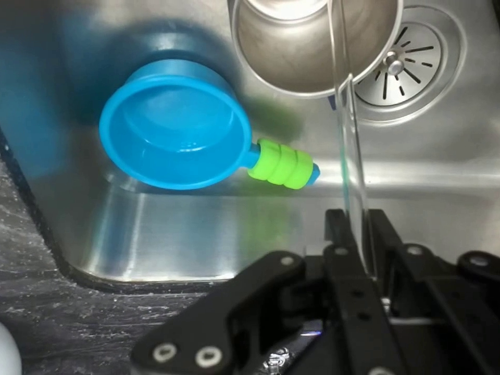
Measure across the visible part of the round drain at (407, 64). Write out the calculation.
True span ≈ 7.8 cm
Opposite edges: (377, 105), (432, 31)
Span in pixels = sqrt((432 - 377)^2 + (105 - 31)^2) = 92 px
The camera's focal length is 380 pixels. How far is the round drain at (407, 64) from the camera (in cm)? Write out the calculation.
Distance from the camera = focal length * true span / span in pixels = 380 * 7.8 / 92 = 32.2 cm
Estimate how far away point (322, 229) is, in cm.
38.7
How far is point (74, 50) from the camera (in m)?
0.28
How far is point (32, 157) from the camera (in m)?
0.22
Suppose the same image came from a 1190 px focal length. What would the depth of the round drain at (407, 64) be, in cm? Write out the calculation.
Distance from the camera = focal length * true span / span in pixels = 1190 * 7.8 / 92 = 100.9 cm
